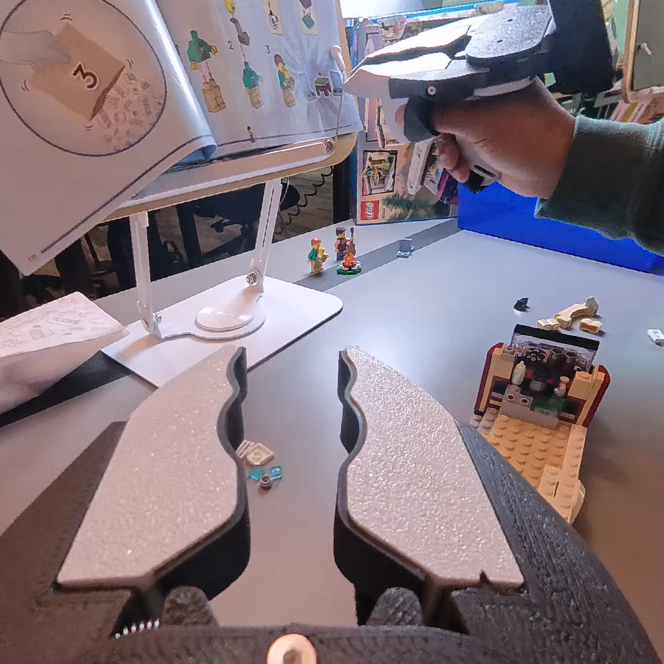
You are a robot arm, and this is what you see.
How far is pixel [327, 180] beyond pixel [621, 477] as seen from the camera? Give it in metres.

2.812 m, approximately.

Estimate the camera's range to pixel [375, 25]. Give it in metres.

The camera is 0.620 m from pixel [375, 25].

What is the distance between the camera and pixel [34, 285]? Give it in metres.

Approximately 2.008 m.

How far apart, point to point, are pixel [327, 180] and pixel [153, 167]? Give it in metres.

The distance is about 2.980 m.

